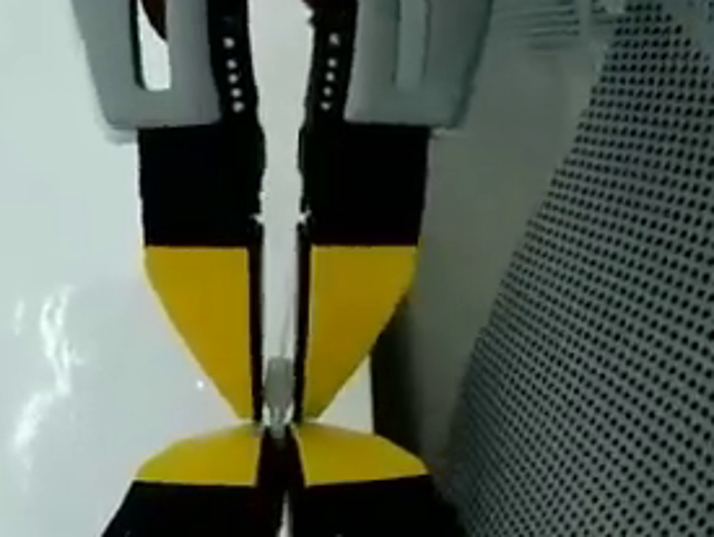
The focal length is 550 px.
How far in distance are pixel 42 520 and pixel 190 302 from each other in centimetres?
16.7

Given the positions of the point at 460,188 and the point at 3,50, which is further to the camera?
the point at 3,50

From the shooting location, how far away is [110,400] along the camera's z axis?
219 millimetres

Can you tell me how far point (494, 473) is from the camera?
0.20 m

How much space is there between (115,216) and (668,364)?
25.8cm

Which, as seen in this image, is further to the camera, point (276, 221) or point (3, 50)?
point (3, 50)

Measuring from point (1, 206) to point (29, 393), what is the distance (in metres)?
0.13

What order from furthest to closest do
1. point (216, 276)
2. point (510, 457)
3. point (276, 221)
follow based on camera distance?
1. point (276, 221)
2. point (510, 457)
3. point (216, 276)

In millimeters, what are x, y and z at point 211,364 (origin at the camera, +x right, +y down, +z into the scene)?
(-29, 20, 109)

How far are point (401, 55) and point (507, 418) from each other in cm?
15.9

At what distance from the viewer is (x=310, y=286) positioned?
0.10 m

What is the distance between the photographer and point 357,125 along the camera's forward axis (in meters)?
0.09

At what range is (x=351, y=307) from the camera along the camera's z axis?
106 mm

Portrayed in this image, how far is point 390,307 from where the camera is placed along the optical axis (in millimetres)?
107

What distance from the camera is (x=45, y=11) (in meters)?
0.39

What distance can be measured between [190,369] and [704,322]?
0.19 m

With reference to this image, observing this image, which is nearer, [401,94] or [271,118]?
[401,94]

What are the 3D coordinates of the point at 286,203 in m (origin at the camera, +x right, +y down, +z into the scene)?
(-0.034, -0.031, 0.265)

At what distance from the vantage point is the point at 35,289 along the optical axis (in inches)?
9.77

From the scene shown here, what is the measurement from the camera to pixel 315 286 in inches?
4.05

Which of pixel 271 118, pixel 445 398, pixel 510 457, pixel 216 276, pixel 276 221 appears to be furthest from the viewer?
pixel 271 118

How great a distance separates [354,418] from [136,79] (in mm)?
161

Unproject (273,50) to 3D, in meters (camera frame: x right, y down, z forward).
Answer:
(-0.051, -0.137, 0.326)
